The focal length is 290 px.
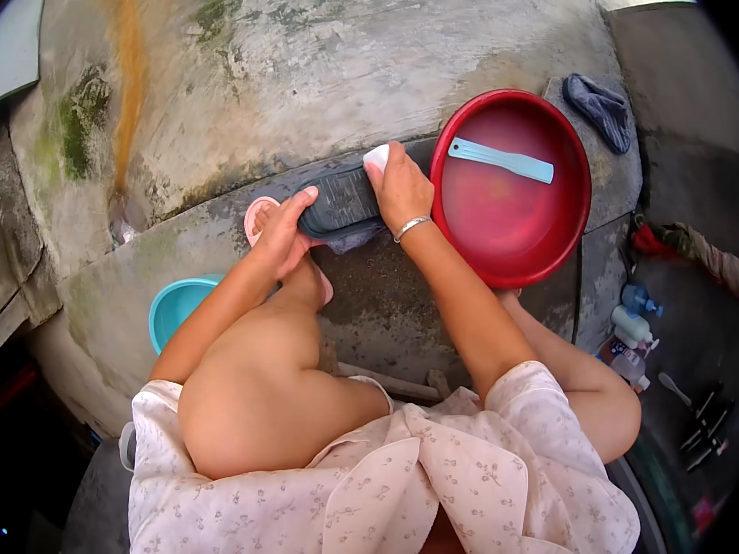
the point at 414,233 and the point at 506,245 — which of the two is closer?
the point at 414,233

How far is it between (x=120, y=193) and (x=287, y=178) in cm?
60.5

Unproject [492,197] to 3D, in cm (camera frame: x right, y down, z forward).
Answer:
(25.3, -16.0, 52.9)

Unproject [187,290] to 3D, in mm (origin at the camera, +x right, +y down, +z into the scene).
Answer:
(-409, 32, 549)

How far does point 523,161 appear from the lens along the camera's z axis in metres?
0.478

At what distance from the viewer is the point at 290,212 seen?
335mm

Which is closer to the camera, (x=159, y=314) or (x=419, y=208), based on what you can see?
(x=419, y=208)

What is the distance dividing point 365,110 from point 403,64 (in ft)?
0.455

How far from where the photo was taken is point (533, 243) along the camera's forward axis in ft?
1.736

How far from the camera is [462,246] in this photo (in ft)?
1.765

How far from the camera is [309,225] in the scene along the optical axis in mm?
370

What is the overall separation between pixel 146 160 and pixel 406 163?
2.175 ft

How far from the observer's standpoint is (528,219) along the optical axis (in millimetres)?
529

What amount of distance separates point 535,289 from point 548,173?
1.009 ft

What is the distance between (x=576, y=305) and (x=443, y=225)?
60.0cm

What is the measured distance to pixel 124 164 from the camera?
52.7cm

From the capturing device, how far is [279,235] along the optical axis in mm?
334

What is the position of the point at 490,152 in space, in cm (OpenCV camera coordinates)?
(23.2, -23.5, 46.9)

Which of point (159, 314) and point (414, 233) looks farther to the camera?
point (159, 314)

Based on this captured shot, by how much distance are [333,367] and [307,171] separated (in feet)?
1.292

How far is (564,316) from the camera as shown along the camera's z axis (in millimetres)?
714
